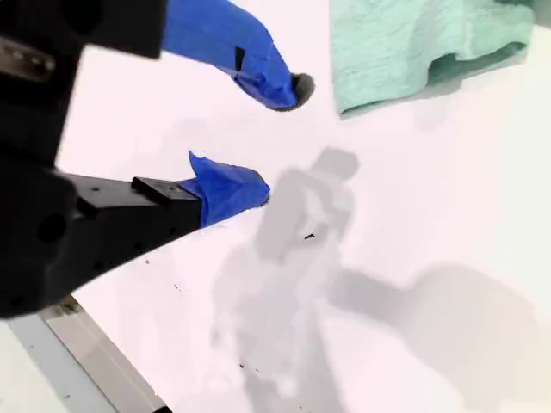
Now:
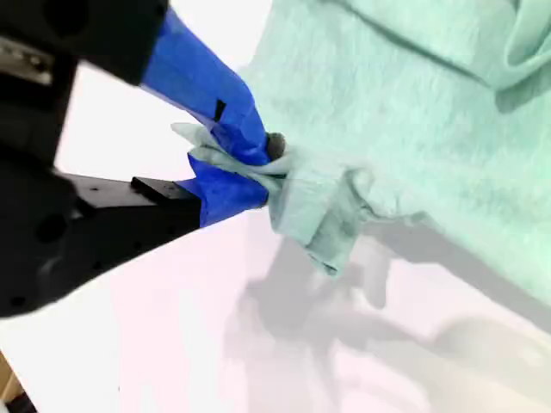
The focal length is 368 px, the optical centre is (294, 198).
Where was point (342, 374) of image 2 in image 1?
[378, 232]
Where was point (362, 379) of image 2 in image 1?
[401, 235]
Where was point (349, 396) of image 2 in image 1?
[384, 252]
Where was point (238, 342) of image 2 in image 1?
[268, 214]
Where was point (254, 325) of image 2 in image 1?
[286, 196]
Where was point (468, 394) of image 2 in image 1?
[520, 237]
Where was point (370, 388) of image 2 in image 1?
[408, 242]
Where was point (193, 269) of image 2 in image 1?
[222, 149]
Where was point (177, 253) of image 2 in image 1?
[206, 134]
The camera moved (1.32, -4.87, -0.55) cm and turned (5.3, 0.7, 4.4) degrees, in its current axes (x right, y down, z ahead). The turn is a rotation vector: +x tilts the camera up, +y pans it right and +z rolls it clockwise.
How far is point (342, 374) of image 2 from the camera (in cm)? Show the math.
Match in image 1: (378, 232)
Lens distortion: too large to triangulate
Estimated depth ~ 14.1 cm
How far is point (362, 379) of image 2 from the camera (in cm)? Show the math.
Match in image 1: (401, 235)
Lens distortion: too large to triangulate
Estimated depth ~ 13.7 cm
